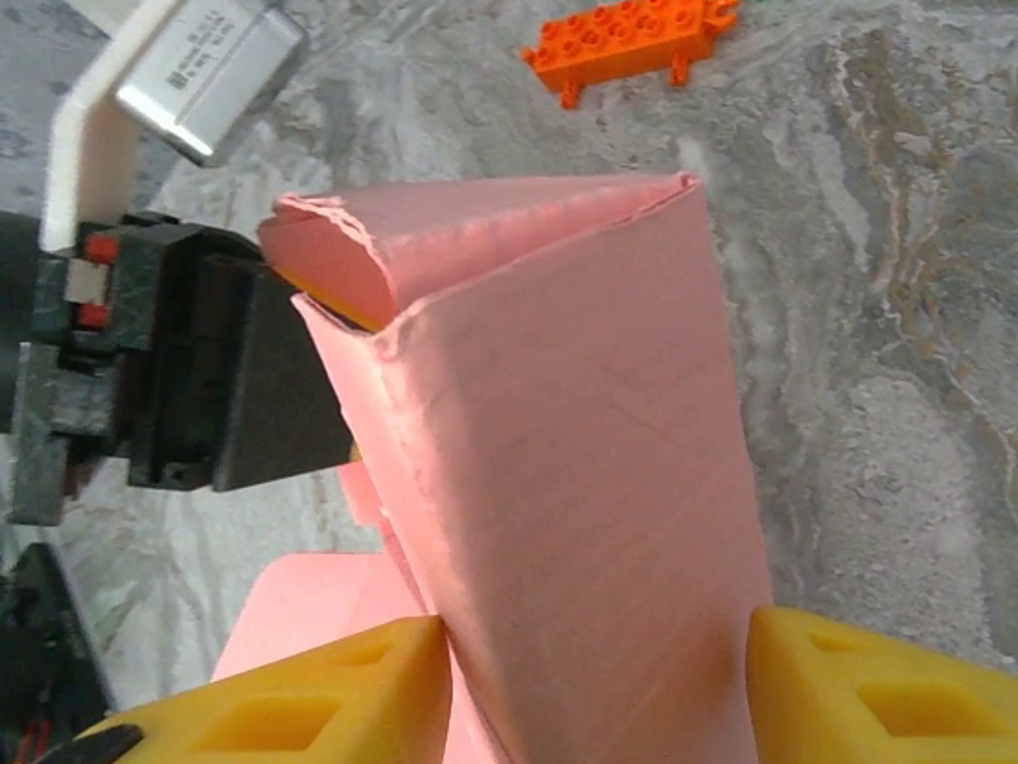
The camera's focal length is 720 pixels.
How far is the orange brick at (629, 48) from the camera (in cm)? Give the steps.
Actual size: about 10.8 cm
Edge pixels: (539, 75), (737, 17)
Apparent size = sqrt((737 - 539)^2 + (75 - 17)^2) = 206 px
Distance from the camera = focal length * actual size / apparent size = 720 * 10.8 / 206 = 37.7 cm
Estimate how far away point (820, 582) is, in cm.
26.2
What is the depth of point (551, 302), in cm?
7.6
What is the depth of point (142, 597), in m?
0.45
